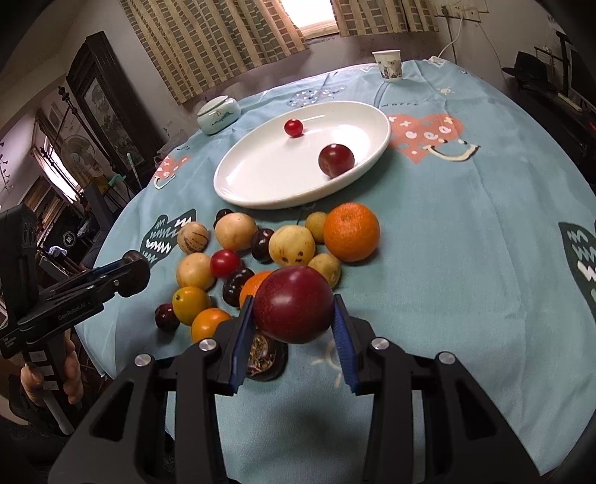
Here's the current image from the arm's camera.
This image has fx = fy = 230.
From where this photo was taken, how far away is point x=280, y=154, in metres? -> 0.339 metres
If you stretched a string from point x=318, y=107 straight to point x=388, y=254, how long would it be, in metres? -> 0.304 metres
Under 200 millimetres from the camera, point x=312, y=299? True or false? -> True
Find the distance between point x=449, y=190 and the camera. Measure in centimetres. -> 19.0 centimetres
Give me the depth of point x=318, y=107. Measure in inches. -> 13.8 inches
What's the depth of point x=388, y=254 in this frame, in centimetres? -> 17.9 centimetres
